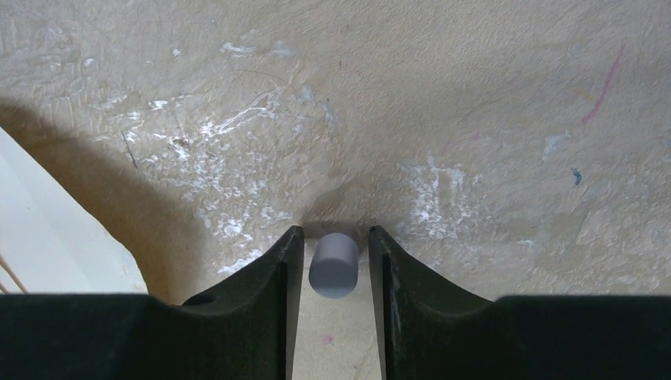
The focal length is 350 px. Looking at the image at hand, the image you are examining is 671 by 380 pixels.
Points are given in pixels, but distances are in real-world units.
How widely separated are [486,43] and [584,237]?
0.092 meters

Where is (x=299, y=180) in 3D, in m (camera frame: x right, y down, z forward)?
(-0.015, -0.004, 0.147)

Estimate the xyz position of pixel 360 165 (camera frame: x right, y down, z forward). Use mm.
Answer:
(10, -10, 143)

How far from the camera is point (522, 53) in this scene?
0.409 ft

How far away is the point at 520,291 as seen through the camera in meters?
0.157

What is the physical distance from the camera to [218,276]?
16.6cm

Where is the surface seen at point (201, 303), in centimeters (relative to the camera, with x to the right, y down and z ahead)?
(-3.0, 2.5, 7.7)

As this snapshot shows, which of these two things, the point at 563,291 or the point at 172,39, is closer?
the point at 172,39

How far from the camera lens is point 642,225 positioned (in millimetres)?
143

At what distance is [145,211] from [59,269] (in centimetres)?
5.8

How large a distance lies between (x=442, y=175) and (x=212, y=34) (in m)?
0.103

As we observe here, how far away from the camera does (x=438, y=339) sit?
62 mm

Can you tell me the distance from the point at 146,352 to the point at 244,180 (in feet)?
0.361

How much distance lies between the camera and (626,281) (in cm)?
15.2

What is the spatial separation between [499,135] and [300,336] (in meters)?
0.131

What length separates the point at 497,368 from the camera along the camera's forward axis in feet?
0.152

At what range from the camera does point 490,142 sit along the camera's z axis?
0.446 feet

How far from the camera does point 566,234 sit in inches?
5.76
